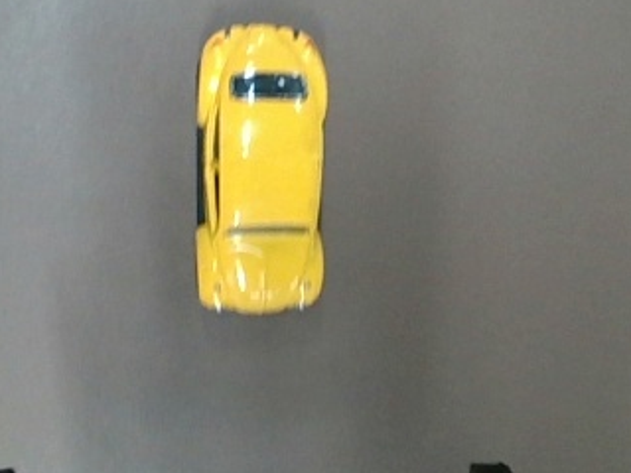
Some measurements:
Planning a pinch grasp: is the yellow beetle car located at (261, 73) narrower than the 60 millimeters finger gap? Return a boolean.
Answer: True
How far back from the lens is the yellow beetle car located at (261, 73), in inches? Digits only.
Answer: 10.2
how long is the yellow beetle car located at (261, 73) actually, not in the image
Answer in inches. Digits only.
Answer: 4.1
